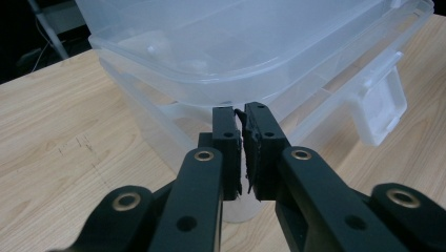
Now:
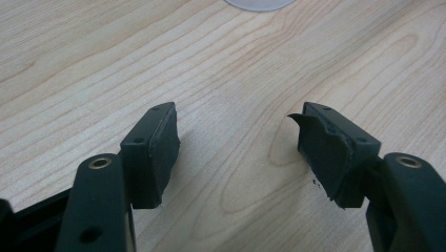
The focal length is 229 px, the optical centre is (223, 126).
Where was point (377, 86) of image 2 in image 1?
out of view
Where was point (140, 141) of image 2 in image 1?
on the gripper
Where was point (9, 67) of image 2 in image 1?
out of view
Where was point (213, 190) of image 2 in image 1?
out of view
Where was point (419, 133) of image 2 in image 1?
out of view
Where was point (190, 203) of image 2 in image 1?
out of view
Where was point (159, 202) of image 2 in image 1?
on the gripper
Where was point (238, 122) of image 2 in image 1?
out of view
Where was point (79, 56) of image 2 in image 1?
out of view
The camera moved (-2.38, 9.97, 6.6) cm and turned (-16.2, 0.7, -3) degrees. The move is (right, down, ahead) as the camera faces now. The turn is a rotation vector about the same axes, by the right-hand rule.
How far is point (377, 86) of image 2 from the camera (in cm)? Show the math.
Match in image 1: out of view, so can't triangulate
Estimated depth ≈ 12.7 cm
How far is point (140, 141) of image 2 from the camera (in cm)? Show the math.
Match in image 1: it moves with the camera, so can't triangulate
Estimated depth ≈ 7.3 cm
